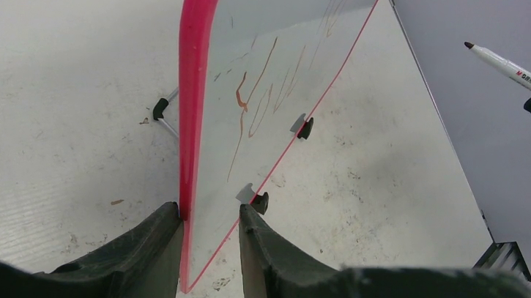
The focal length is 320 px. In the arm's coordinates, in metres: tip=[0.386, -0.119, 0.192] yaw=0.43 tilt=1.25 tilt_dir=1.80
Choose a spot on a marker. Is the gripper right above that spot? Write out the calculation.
Marker: at (494, 59)
Where the gripper would land: (118, 240)
Offset right in the picture ≈ 0.220 m
Offset up in the picture ≈ 0.131 m
Picture right, in the arm's axes = (cos(yaw), sin(yaw)) = (cos(0.43), sin(0.43)) = (0.909, 0.417)
Picture up, in the arm's axes = (-sin(yaw), cos(yaw)) = (-0.417, 0.909)
Move = offset right * picture right + offset up * picture up = 0.220 * (0.909, 0.417) + 0.131 * (-0.417, 0.909) = (0.145, 0.211) m
New position = tip + move = (0.386, -0.119) + (0.145, 0.211) = (0.531, 0.092) m
Distance to move = sqrt(0.145^2 + 0.211^2) = 0.256 m
Lined up (within 0.02 m)? 0.256 >= 0.02, so no
